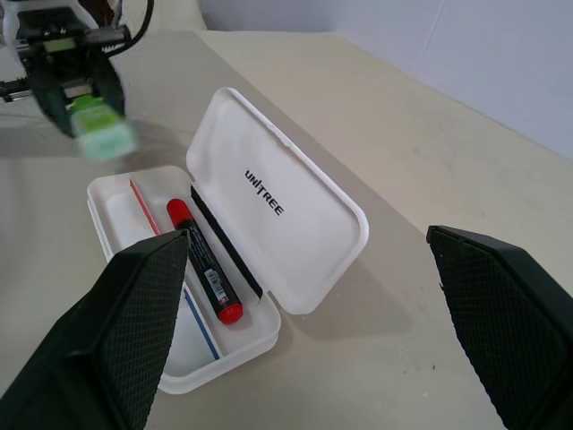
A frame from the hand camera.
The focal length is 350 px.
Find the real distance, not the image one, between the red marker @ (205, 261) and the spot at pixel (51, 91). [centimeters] 15.6 centimeters
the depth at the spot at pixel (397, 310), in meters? 0.275 meters
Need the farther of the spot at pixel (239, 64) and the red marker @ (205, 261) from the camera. the spot at pixel (239, 64)
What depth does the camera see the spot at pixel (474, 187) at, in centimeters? 46.2 centimeters
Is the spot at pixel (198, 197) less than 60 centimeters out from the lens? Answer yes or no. yes
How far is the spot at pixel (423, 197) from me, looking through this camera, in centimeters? 41.8 centimeters
